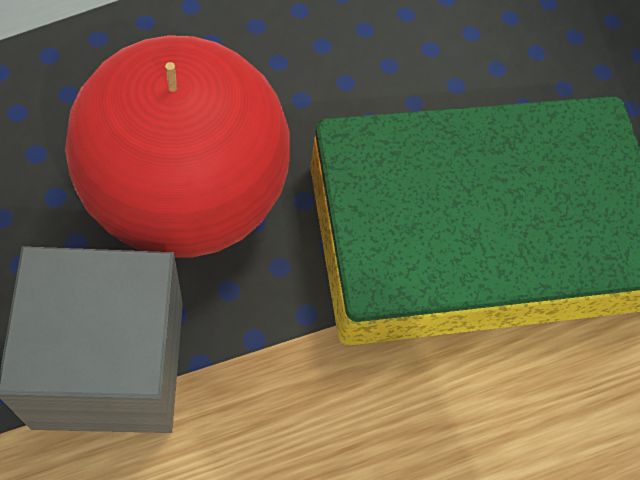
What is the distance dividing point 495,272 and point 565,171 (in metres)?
0.046

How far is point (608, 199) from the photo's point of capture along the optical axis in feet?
0.905

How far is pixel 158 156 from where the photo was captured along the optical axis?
235 mm

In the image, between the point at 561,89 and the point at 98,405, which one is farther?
the point at 561,89

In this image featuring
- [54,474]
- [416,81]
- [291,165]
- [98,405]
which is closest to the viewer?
[98,405]

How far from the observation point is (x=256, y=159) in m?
0.246

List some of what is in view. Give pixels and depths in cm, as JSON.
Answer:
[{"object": "block", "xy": [93, 340], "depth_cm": 22.7}]

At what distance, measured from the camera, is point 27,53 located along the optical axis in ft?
1.042

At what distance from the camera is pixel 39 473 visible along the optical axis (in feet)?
0.828

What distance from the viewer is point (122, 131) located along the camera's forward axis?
0.776ft

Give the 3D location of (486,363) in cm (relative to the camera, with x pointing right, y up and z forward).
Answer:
(5.5, -4.1, 27.9)

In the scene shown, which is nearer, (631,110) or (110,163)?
(110,163)

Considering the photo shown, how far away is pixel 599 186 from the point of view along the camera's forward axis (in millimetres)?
278

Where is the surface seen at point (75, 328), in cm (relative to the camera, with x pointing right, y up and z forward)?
(-6.6, -2.4, 22.8)

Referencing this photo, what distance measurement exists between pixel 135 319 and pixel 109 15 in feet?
0.490

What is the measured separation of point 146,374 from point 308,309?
0.073 metres

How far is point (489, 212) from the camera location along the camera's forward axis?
27.0cm

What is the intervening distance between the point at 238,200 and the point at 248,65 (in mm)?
43
